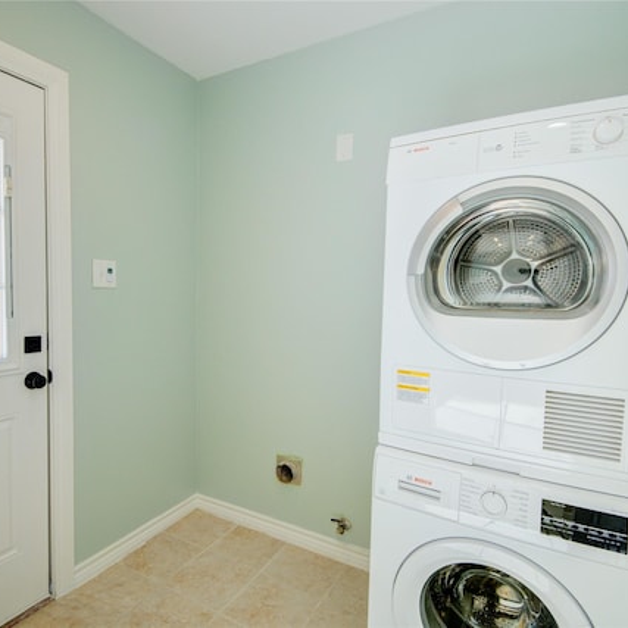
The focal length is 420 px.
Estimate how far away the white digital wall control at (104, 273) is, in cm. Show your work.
Endpoints: (104, 259), (104, 288)
True span ≈ 12.5 cm
Apparent span = 288 - 259 = 29 px
Distance = focal length * true span / apparent span = 420 * 12.5 / 29 = 181.0 cm
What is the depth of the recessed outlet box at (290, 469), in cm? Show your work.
Endpoints: (288, 455), (288, 485)
True span ≈ 15.0 cm
Apparent span = 485 - 455 = 30 px
Distance = focal length * true span / apparent span = 420 * 15.0 / 30 = 210.0 cm
